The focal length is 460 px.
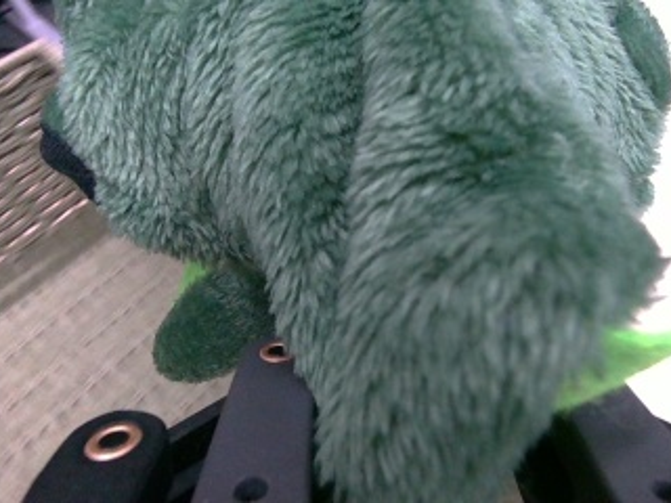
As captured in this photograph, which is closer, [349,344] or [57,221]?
[349,344]

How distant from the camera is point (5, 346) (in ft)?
0.950

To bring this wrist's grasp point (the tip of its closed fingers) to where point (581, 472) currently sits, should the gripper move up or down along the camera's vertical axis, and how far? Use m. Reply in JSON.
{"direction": "down", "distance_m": 0.021}

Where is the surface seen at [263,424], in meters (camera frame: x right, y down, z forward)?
(-0.010, 0.024, 0.065)

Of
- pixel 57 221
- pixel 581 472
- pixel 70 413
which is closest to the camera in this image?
pixel 581 472

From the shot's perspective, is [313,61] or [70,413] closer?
[313,61]

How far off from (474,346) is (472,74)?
37mm

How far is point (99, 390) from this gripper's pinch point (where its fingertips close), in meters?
0.238

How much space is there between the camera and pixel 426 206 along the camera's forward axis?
0.062 metres

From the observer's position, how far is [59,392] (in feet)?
0.907

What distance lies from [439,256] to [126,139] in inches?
2.54

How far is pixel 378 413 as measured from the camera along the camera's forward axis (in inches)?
2.40

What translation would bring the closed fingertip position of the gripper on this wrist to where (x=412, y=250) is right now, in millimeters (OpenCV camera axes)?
(-4, -8, -51)

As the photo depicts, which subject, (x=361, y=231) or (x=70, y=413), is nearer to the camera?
(x=361, y=231)

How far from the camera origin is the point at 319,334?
0.072 m

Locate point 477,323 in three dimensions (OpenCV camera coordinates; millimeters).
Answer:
(18, 9, 56)

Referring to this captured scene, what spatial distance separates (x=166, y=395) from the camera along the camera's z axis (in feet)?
0.898

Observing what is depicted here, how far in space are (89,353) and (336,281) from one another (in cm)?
27.1

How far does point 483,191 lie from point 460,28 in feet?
0.081

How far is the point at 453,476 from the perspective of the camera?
0.058 m

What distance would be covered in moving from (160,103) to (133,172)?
0.014 m

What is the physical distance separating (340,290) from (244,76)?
1.53 inches

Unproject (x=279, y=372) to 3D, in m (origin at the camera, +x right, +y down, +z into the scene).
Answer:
(-0.009, 0.020, 0.076)

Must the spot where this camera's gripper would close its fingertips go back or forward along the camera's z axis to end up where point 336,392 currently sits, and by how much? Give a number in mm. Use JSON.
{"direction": "back", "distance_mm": 47}

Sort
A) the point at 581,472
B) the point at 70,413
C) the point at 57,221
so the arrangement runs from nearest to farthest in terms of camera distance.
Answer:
the point at 581,472
the point at 70,413
the point at 57,221

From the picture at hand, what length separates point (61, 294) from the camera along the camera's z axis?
0.305 meters

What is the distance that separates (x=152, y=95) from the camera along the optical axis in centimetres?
8.6
